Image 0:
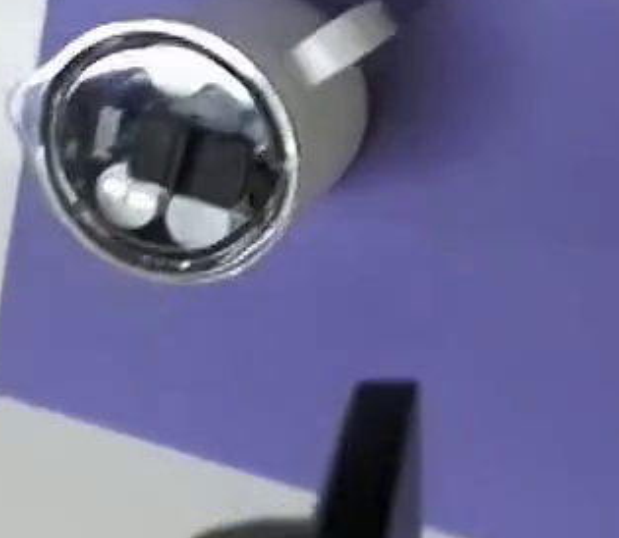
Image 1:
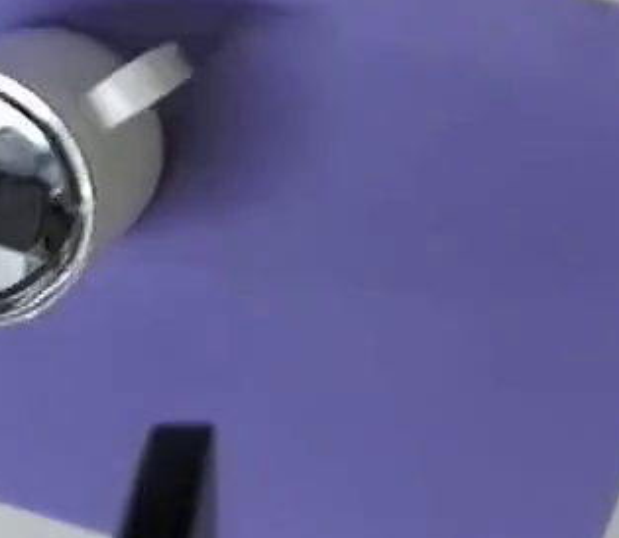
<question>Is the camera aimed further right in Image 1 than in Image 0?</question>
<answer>Yes.</answer>
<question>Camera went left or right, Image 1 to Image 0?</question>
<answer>Left.</answer>
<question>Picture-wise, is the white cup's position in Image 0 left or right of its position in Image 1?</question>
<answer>Right.</answer>
